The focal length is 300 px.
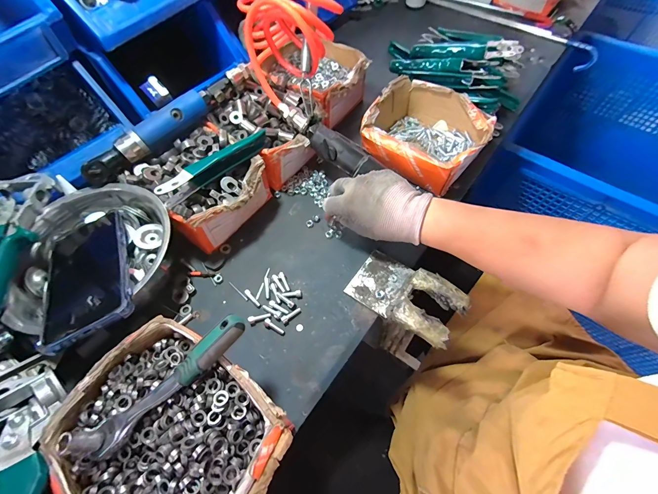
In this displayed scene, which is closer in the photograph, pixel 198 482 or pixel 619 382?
pixel 619 382

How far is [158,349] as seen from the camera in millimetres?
283

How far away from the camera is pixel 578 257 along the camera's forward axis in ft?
0.968

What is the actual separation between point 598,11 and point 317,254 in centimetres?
174.3

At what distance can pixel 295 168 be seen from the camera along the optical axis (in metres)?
0.447

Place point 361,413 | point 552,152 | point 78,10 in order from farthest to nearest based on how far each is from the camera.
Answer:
point 552,152, point 361,413, point 78,10

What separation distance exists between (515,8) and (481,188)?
1.428 ft

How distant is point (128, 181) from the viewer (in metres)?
0.374

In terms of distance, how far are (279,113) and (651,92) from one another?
1049 mm

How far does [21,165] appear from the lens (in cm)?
41.6

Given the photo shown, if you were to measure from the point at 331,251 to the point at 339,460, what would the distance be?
27.0cm

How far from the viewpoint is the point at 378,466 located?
38.3 cm

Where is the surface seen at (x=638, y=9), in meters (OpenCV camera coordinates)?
(1.197, -0.917, 1.149)

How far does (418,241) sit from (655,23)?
1.708 m

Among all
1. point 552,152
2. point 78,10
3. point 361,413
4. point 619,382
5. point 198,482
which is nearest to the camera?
point 619,382

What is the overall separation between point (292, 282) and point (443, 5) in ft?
2.696

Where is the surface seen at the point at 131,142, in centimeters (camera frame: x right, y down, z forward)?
(-24.8, -13.2, 37.3)

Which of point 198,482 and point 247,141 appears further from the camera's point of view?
point 247,141

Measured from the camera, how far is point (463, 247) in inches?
12.99

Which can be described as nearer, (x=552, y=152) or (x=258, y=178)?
(x=258, y=178)

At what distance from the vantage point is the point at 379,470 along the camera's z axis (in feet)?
1.245

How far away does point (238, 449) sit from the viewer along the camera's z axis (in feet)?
0.798

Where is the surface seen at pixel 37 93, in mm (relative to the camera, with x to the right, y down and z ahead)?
(-413, -217, 421)
